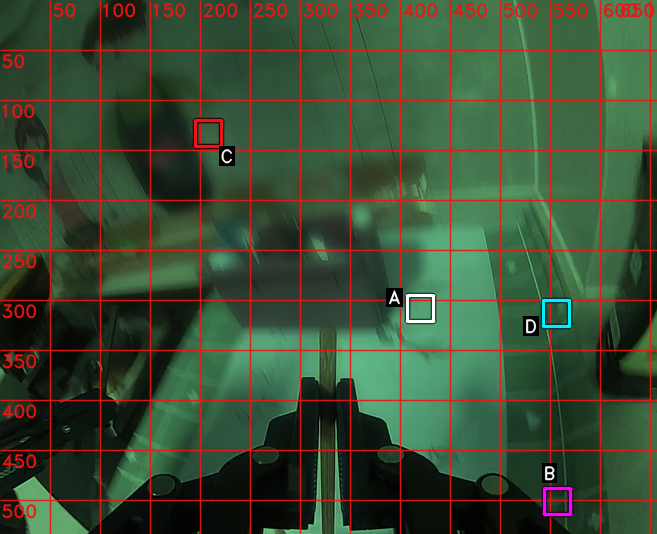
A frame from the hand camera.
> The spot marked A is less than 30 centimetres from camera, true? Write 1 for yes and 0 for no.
0
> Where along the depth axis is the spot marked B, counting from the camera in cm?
approximately 15.8 centimetres
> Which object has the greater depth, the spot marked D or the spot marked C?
the spot marked C
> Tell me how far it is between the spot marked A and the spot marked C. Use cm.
approximately 38.2 centimetres
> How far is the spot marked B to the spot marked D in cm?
approximately 17.0 centimetres
